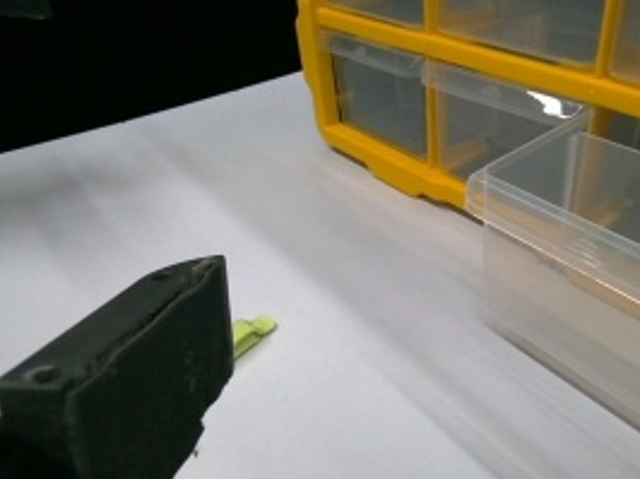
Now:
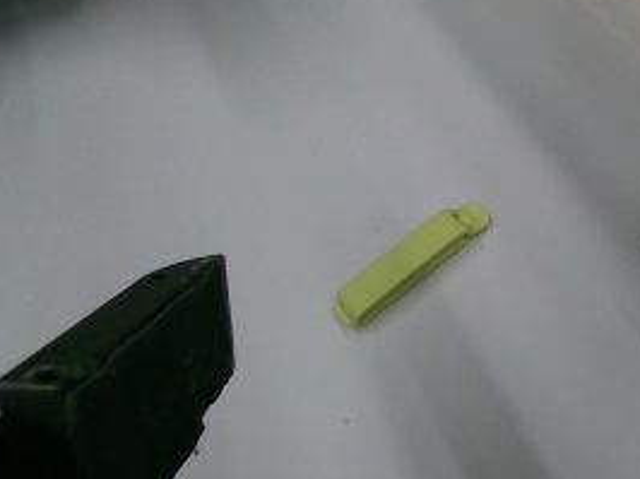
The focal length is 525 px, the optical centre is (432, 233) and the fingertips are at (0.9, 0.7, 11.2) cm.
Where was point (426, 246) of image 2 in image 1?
[236, 337]
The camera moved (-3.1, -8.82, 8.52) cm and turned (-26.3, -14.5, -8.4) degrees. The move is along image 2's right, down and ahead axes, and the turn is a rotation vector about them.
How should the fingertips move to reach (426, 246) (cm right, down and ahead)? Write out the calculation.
In image 1: (236, 337)
Lens distortion: small
With the camera's turn undone = (236, 337) rotated by (26.3, 14.5, 8.4) degrees = (381, 72)
Shift in y = 72 − 246 = -174 px
Pixels from centre = 72 − 233 = -161 px
Depth = (focal length × move down − pixels from centre × move ahead) ÷ shift = (525 × (-8.82) − (-161) × 8.52) ÷ (-174) = (-4630.5 − (-1371.72)) ÷ (-174) = -3258.78 ÷ (-174) = 18.7 cm
Right of the camera = (x − centre x) × depth ÷ focal length = (426 − 432) × 18.7 ÷ 525 = -0.2 cm
Down from the camera = (y − centre y) × depth ÷ focal length = (246 − 233) × 18.7 ÷ 525 = 0.5 cm
Offset = (right, down, depth) − fingertips = (-0.2, 0.5, 18.7) − (0.9, 0.7, 11.2) = (-1.1, -0.2, 7.5) cm
If I closed now, would that point be between the fingertips? no
